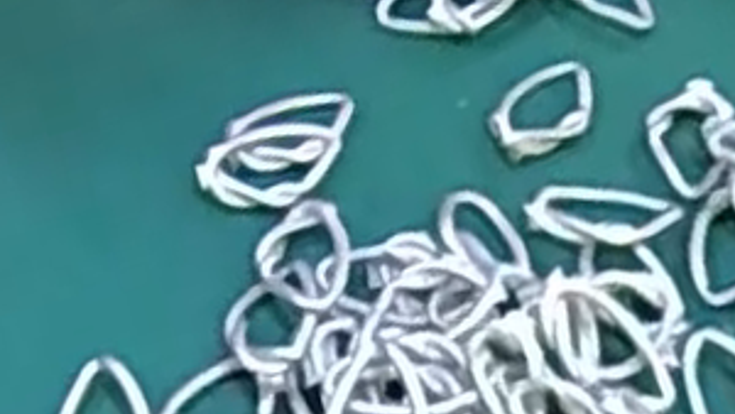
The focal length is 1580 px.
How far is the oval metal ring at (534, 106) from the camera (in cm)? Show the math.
Endpoints: (490, 136), (592, 84)
Real span ≈ 2.7 cm
Apparent span = √((592 - 490)² + (136 - 84)²) = 114 px
Distance from the camera = focal length · real span / apparent span = 1580 · 2.7 / 114 = 37.4 cm
